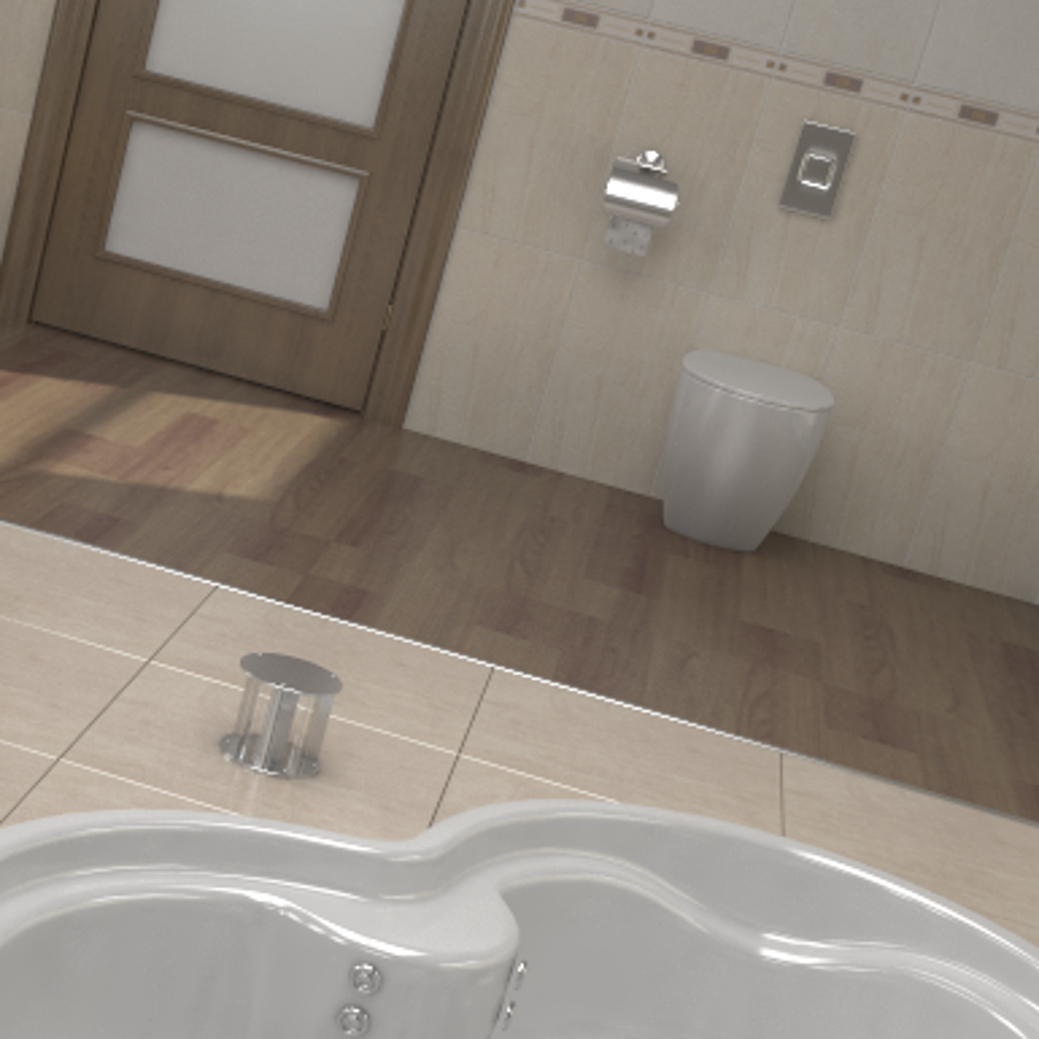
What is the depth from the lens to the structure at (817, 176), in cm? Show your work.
Opposite edges: (831, 126), (805, 214)
True span across the line of sight ≈ 20.8 cm
Span in the image = √((831 − 805)² + (214 − 126)²) = 92 px
Focal length ≈ 2390 px
Depth = focal length × true span / span in the image = 2390 × 20.8 / 92 = 540.3 cm
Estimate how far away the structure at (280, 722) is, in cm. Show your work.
Opposite edges: (295, 656), (264, 772)
True span across the line of sight ≈ 17.2 cm
Span in the image = √((295 − 264)² + (772 − 656)²) = 120 px
Depth = focal length × true span / span in the image = 2390 × 17.2 / 120 = 342.6 cm
